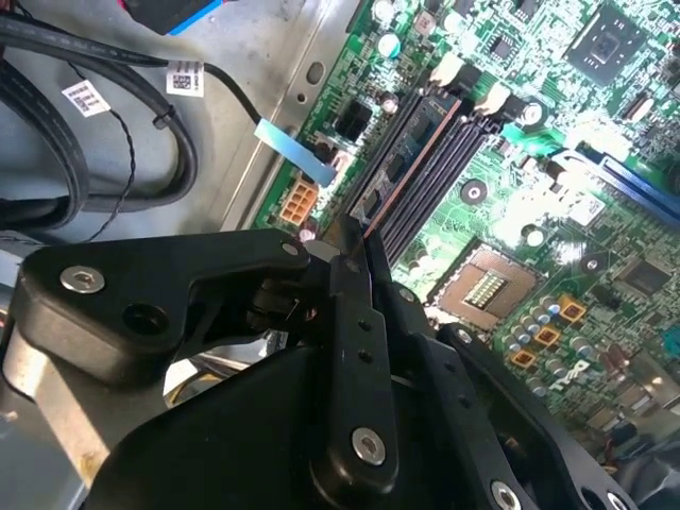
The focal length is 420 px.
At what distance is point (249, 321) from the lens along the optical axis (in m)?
0.106

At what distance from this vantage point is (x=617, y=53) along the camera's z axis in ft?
0.525

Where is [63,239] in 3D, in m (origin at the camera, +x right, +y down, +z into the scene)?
(-0.139, -0.007, 0.210)

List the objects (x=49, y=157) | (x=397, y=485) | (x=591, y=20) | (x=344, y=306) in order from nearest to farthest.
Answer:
(x=397, y=485) < (x=344, y=306) < (x=591, y=20) < (x=49, y=157)

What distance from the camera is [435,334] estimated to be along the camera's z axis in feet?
0.377

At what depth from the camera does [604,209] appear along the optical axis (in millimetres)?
193

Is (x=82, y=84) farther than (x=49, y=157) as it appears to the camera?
No

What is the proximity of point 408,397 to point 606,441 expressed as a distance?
225 mm

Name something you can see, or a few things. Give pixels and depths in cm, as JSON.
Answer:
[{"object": "ram", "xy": [412, 145], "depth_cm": 17.2}]

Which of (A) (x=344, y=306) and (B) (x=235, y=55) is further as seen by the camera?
(B) (x=235, y=55)

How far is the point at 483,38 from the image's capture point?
6.22 inches

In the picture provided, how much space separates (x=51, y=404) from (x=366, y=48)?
5.90 inches

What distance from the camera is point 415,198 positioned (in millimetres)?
184

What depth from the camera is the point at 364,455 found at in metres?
0.061

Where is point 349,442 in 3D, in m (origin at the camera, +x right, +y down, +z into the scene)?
(0.001, 0.028, 0.061)

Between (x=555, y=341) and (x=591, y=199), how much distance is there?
8.4cm

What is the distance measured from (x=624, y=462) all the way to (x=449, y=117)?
0.646 ft

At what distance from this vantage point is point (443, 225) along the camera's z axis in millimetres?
196
